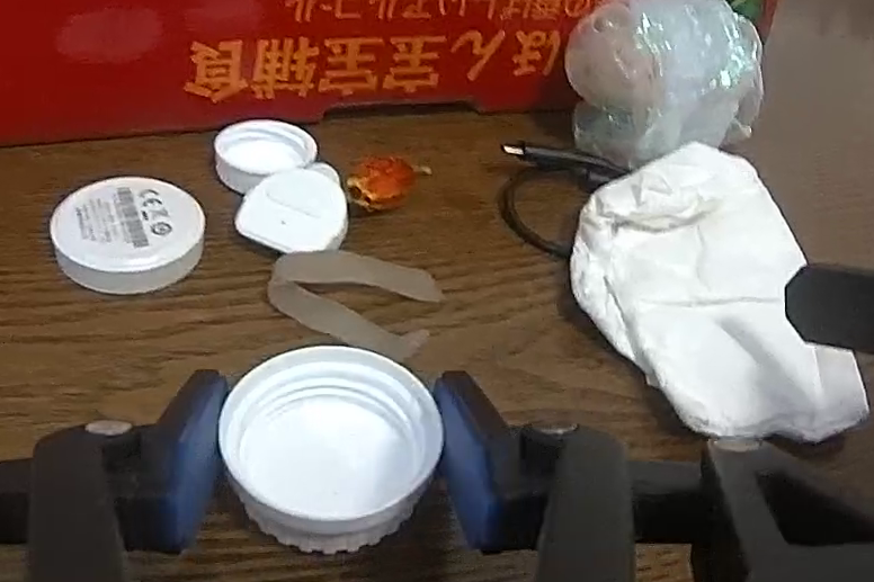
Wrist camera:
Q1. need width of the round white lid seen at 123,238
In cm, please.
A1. 4.0 centimeters

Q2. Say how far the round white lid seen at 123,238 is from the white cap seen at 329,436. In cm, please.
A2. 8.8 centimeters

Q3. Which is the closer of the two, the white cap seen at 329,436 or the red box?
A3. The white cap

